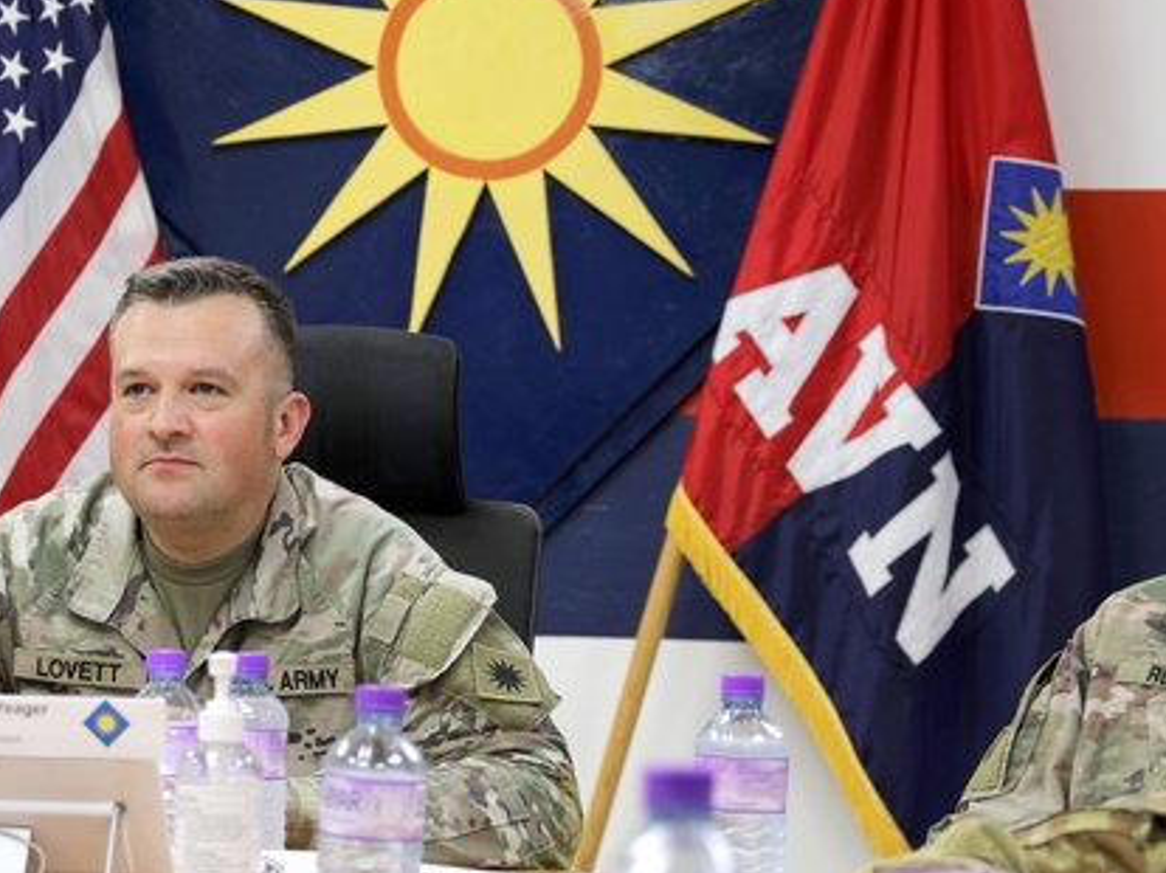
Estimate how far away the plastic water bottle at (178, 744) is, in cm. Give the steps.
Endpoints: (157, 649), (173, 830)
True span ≈ 19.7 cm
Apparent span = √((173 - 157)² + (830 - 649)²) = 182 px
Focal length ≈ 2570 px
Depth = focal length · true span / apparent span = 2570 · 19.7 / 182 = 278.2 cm
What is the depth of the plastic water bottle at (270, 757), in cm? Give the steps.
Endpoints: (236, 653), (282, 849)
True span ≈ 21.2 cm
Apparent span = √((282 - 236)² + (849 - 653)²) = 201 px
Depth = focal length · true span / apparent span = 2570 · 21.2 / 201 = 271.1 cm
